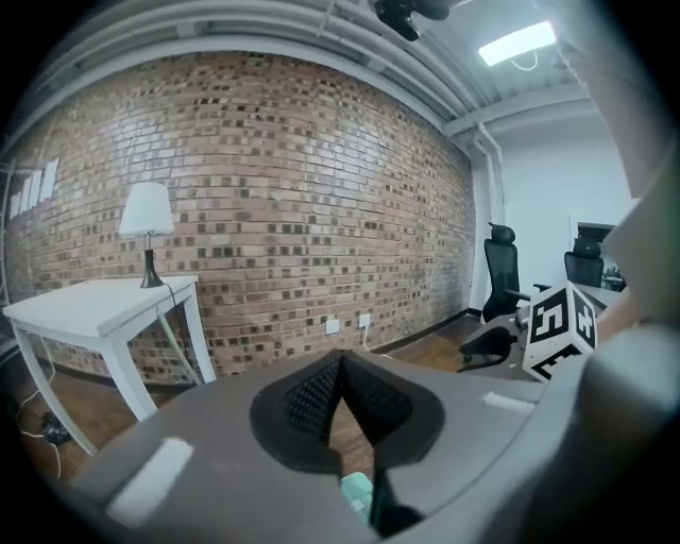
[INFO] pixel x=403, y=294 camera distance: 1296mm.
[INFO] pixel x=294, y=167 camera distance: 795mm.
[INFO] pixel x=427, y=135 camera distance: 1263mm.
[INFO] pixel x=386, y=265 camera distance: 1168mm.
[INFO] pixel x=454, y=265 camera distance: 1664mm.
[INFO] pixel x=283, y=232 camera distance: 824mm.
